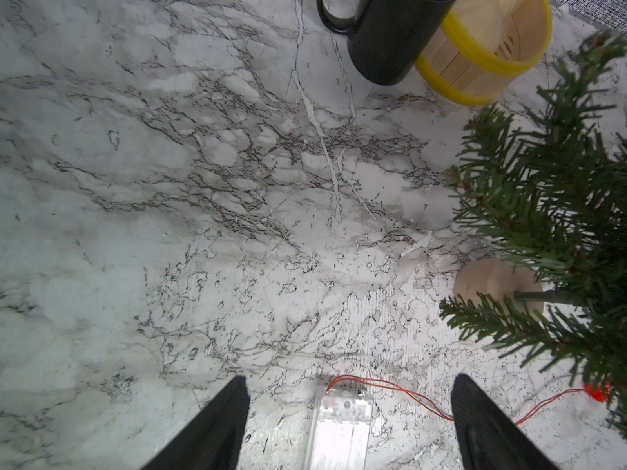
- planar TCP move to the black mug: right 4.1 centimeters and up 13.9 centimeters
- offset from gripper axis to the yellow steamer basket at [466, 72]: right 13.3 centimeters and up 11.1 centimeters
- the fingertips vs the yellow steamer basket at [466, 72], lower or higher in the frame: lower
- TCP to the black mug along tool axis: 22.9 centimeters
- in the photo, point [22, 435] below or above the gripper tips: below
